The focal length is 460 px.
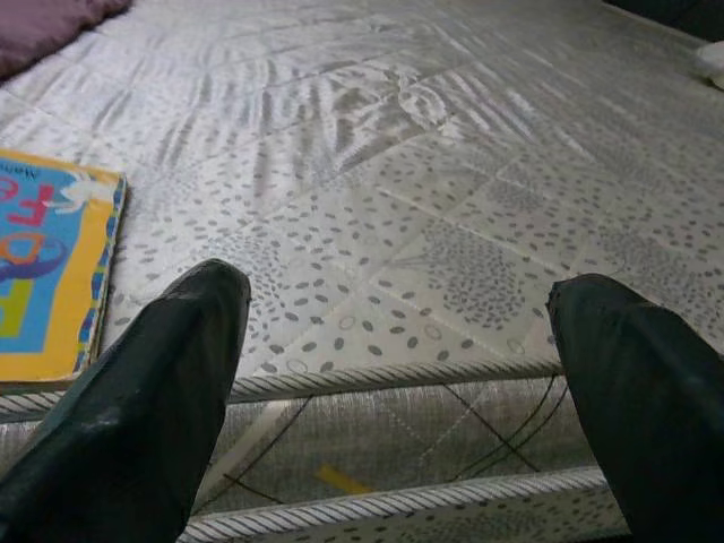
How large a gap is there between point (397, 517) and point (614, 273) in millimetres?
231

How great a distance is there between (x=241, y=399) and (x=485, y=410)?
0.429 feet

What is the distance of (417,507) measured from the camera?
0.268 meters

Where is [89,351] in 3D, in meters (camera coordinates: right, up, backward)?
(-0.142, -0.044, -0.244)

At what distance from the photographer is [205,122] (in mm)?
468

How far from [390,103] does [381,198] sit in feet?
0.742

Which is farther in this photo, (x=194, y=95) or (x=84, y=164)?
(x=194, y=95)

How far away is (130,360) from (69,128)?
46.2cm

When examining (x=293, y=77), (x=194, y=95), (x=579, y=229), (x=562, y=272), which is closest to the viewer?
(x=562, y=272)

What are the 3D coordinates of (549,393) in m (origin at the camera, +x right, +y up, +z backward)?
(0.108, -0.071, -0.262)

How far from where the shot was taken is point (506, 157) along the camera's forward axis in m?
0.475

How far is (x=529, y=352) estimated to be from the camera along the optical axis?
10.73 inches

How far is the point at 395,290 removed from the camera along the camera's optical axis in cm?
30.1

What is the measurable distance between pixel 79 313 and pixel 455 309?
0.219m

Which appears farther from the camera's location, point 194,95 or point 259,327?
point 194,95

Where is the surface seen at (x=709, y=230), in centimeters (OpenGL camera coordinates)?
(31.0, 3.3, -40.7)

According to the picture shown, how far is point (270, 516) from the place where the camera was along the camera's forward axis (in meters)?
0.247

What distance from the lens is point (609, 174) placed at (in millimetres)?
475

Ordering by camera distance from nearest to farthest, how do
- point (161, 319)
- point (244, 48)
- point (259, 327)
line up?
point (161, 319) < point (259, 327) < point (244, 48)

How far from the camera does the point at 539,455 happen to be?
26.7cm

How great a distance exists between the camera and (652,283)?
33.7 cm

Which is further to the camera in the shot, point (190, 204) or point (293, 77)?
point (293, 77)

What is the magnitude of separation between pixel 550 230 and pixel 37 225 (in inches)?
14.64
